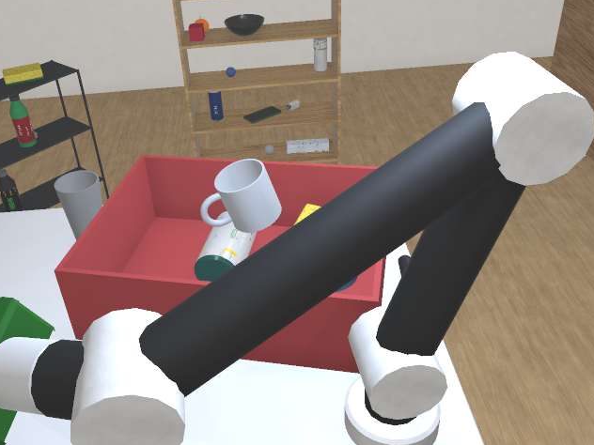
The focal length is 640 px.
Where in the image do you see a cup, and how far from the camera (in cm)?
(80,201), 95.6 cm

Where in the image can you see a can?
[223, 251]

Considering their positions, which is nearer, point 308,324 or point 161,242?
point 308,324

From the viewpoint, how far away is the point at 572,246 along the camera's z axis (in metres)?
2.49

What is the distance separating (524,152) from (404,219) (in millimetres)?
108

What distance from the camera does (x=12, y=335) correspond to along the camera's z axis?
522mm

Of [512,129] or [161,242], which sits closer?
[512,129]

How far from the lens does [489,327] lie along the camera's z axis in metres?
2.15

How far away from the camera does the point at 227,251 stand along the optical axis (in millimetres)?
893

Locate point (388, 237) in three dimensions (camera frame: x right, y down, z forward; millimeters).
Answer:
(68, 12, 482)

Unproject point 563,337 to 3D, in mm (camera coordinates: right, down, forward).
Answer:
(852, 369, 2100)

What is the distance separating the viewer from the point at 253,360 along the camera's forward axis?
80.9 centimetres

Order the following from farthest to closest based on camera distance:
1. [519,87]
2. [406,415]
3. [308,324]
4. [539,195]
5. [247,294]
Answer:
[539,195] → [308,324] → [406,415] → [519,87] → [247,294]

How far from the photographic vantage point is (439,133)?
0.50 meters

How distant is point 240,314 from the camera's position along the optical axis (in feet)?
1.50

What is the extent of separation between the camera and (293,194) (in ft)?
3.31

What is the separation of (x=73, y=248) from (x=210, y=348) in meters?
0.43

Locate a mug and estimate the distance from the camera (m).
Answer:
(247, 201), 0.878 m

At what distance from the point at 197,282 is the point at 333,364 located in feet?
0.64

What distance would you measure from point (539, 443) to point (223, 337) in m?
1.59
